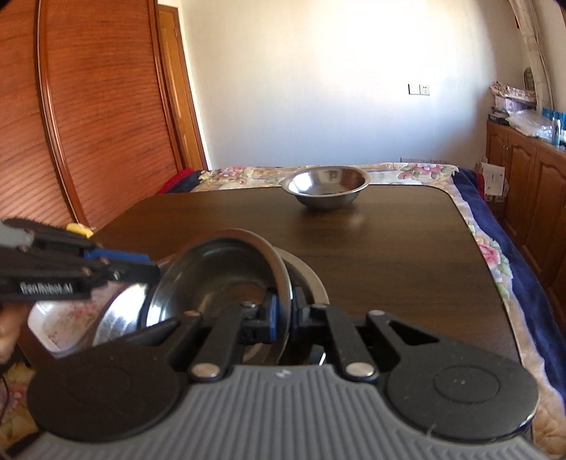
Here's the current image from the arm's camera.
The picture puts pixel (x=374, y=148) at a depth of 6.4 feet.
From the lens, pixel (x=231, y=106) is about 6.9 feet away.
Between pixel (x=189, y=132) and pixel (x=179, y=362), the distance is 8.1 feet.
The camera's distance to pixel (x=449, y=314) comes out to 0.6 feet.
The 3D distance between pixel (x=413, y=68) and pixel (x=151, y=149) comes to 6.1 feet.
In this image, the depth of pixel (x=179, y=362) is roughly 0.2 feet.
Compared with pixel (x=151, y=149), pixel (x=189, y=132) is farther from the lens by 3.3 feet.
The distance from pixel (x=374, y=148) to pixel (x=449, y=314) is 6.5 feet.
